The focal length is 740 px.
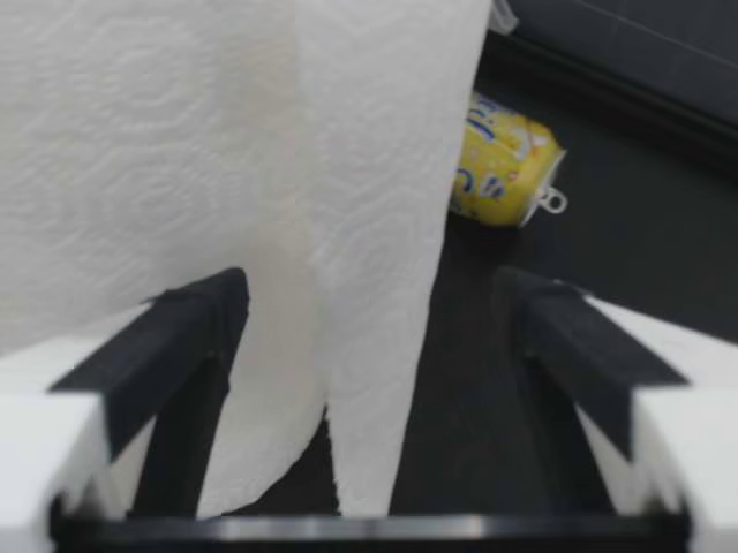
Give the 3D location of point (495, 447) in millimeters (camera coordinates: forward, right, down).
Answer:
(353, 62, 77)

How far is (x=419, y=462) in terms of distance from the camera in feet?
1.130

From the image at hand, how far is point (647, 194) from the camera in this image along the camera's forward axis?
488mm

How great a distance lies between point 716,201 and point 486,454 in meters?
0.266

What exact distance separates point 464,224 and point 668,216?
5.46 inches

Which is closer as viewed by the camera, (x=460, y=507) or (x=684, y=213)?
(x=460, y=507)

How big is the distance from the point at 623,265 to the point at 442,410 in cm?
15.8

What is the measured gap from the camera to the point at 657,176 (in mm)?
500

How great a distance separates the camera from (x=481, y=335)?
1.300 feet

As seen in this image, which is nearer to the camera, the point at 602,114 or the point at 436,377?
the point at 436,377

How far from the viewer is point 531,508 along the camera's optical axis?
0.333m

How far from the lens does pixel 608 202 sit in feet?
1.567

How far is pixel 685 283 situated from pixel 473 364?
15.1cm

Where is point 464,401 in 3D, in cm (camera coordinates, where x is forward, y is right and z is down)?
(36.9, 4.9, 5.7)

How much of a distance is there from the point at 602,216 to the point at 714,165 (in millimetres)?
111

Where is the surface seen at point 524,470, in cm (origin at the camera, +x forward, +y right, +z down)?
(34.6, 7.5, 8.6)

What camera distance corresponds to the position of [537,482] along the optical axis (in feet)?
1.123

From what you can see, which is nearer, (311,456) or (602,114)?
(311,456)

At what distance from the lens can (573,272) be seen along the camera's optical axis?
433 mm

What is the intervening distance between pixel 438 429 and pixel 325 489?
6.5 centimetres

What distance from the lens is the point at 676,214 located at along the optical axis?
1.568ft
